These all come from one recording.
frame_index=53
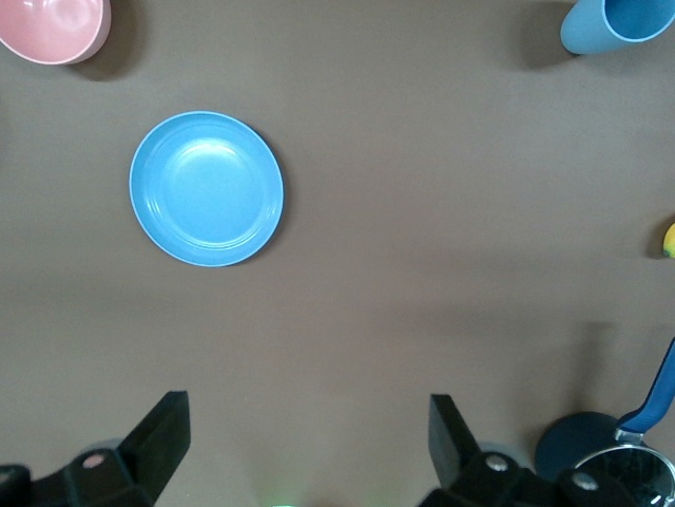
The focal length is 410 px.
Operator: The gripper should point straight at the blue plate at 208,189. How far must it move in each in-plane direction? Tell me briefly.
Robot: Correction is 16.0cm to the left and 10.2cm up.
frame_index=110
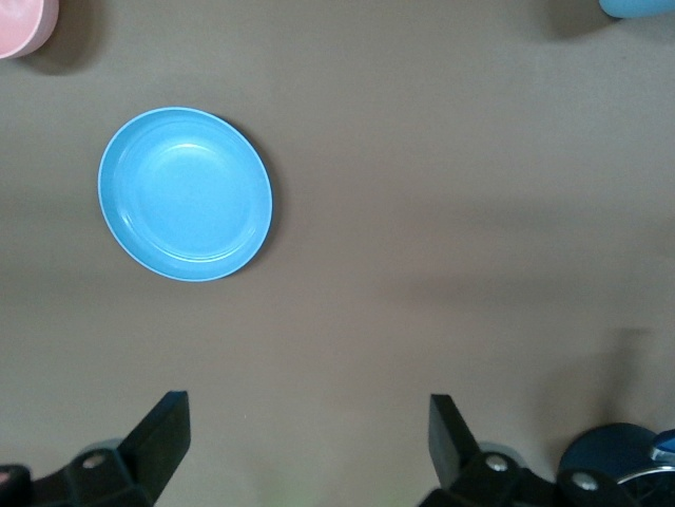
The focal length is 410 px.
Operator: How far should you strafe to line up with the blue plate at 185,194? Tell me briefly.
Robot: Looks like 16.7cm to the left.
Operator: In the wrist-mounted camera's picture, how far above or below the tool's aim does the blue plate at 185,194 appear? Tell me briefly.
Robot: Shift 9.3cm up to line up.
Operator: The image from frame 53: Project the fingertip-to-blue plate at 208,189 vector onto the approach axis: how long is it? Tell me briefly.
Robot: Looks like 39.0cm.
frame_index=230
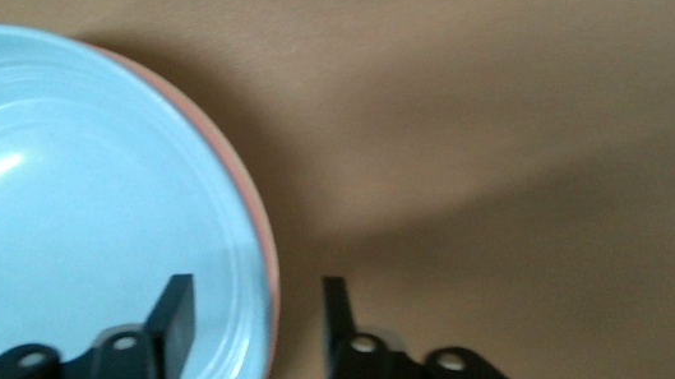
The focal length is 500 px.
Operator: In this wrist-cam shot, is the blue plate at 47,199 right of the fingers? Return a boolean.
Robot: False
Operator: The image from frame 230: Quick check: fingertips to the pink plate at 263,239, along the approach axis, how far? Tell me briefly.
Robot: It's 2.0cm.
